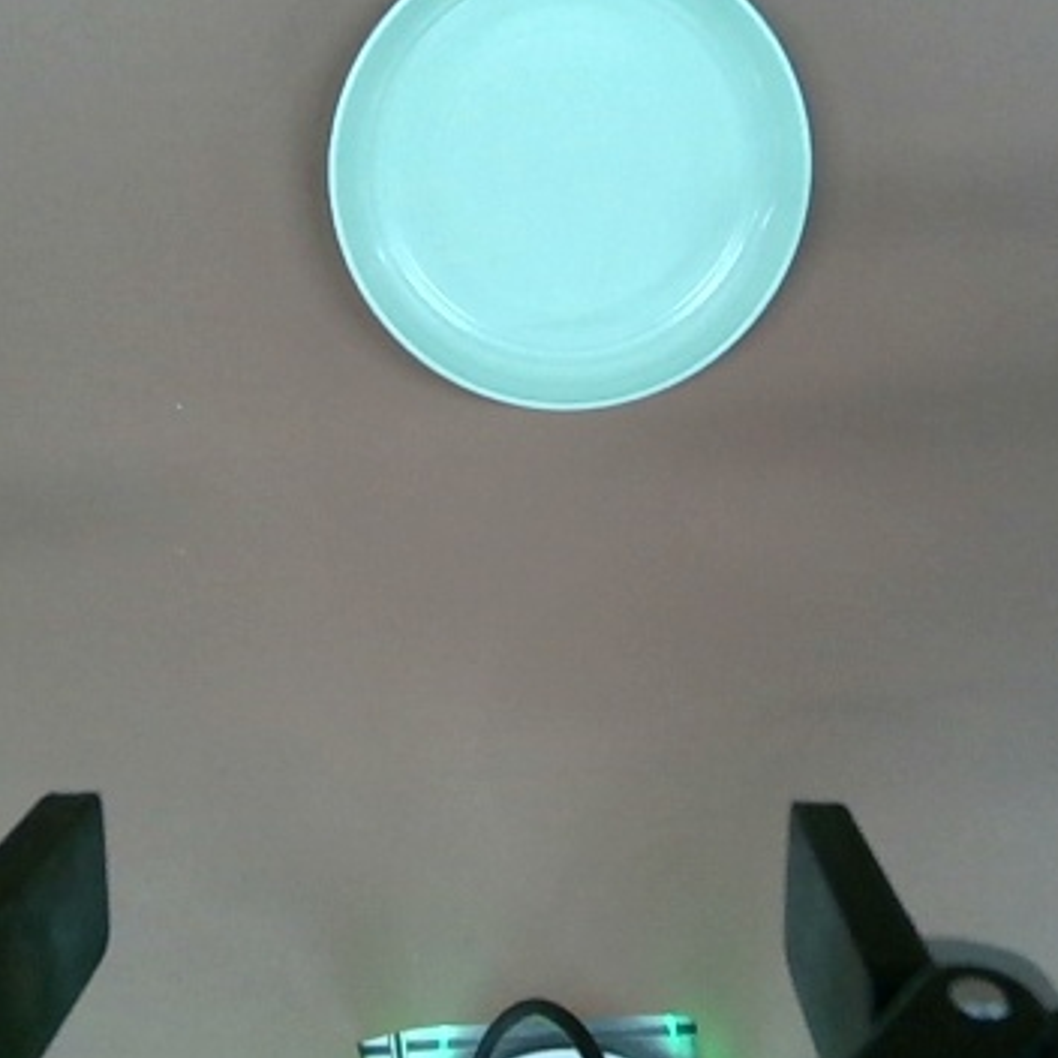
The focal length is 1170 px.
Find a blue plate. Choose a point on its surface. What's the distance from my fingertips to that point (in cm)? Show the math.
Where the fingertips would meet: at (457, 828), depth ~ 16.4 cm
Blue plate: at (575, 145), depth ~ 49.3 cm
Forward = object depth - fingertip depth = 49.3 - 16.4 = 32.9 cm
Right of the fingertips ~ 2.9 cm
Down from the fingertips ~ -16.9 cm
Straight-line distance = sqrt(forward**2 + right**2 + down**2) = sqrt(32.9**2 + 2.9**2 + (-16.9)**2) = 37.1 cm
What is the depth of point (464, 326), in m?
0.51
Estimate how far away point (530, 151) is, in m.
0.49
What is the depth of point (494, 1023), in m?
0.67
